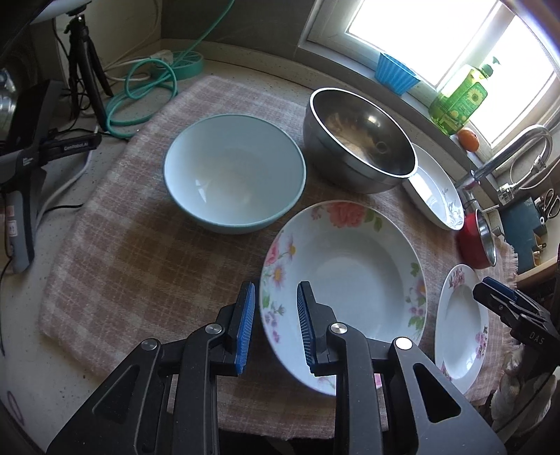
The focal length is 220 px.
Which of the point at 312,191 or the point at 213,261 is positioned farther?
the point at 312,191

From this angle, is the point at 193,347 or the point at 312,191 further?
the point at 312,191

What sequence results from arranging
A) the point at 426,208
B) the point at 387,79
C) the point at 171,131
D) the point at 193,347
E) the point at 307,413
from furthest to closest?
the point at 387,79
the point at 426,208
the point at 171,131
the point at 307,413
the point at 193,347

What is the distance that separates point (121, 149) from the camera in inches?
8.87

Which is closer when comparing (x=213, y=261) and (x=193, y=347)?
(x=193, y=347)

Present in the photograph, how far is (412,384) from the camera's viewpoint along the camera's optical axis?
45mm

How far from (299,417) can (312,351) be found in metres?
0.138

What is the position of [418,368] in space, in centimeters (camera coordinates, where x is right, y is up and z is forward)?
(5.0, -4.8, 5.2)

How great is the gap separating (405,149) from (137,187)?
1.040ft

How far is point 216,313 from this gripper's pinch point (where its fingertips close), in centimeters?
6.6

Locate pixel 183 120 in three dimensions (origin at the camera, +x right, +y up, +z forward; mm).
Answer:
(-118, 142, 229)

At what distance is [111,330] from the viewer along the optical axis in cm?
13.0

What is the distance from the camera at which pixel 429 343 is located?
7.65 inches

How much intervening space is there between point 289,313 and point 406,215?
21.8cm

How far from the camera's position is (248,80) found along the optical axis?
1.175ft

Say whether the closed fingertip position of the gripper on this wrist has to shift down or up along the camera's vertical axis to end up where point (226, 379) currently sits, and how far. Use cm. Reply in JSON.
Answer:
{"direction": "down", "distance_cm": 8.6}

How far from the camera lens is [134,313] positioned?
0.469ft

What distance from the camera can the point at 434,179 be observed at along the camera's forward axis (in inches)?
13.06

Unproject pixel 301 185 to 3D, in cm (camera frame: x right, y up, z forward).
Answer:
(1.9, 3.6, 15.9)

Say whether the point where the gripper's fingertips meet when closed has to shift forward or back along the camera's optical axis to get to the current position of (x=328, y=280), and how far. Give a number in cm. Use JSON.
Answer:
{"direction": "forward", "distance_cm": 6.8}

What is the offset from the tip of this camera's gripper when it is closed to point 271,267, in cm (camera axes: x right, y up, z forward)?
(-0.3, 0.9, 2.8)

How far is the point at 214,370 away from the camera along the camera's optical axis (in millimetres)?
64

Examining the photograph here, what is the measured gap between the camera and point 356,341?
70 mm

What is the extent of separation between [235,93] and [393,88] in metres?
0.353

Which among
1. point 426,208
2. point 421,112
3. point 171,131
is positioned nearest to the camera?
point 171,131

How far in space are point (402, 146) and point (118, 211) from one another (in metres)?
0.337

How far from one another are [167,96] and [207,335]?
0.388 meters
